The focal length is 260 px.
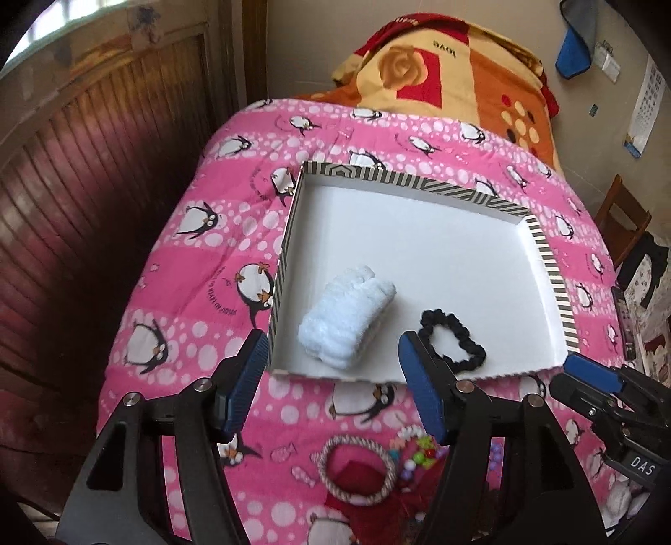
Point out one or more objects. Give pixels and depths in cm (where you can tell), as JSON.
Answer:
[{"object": "twisted rope bangle", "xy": [357, 469]}, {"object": "shallow box", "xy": [550, 268], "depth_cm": 25.0}, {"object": "black scrunchie", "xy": [453, 340], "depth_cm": 21.6}, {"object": "rolled pale blue fluffy band", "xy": [347, 318]}, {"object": "pink penguin quilt", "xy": [209, 234], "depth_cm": 24.0}, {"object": "multicoloured bead bracelet", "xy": [417, 457]}]

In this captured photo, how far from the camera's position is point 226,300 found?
213 mm

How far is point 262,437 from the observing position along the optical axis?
16.4cm

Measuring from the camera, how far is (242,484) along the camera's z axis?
140 millimetres

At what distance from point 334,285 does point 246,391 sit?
0.125 metres

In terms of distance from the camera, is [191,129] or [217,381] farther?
[191,129]

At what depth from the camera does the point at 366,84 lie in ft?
1.383

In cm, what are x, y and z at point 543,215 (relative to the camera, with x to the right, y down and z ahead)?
(36.9, -10.3, 33.0)

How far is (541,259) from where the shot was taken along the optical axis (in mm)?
265

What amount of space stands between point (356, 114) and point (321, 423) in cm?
44.0

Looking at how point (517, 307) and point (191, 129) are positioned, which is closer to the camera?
point (517, 307)

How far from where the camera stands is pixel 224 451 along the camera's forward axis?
152 millimetres

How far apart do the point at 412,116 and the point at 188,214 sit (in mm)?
385

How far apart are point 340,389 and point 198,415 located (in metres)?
0.149

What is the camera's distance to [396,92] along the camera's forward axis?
15.37 inches

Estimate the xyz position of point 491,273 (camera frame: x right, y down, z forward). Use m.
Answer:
(0.187, -0.001, 0.263)

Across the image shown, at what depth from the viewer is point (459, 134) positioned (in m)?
0.360

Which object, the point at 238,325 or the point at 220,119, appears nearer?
the point at 238,325
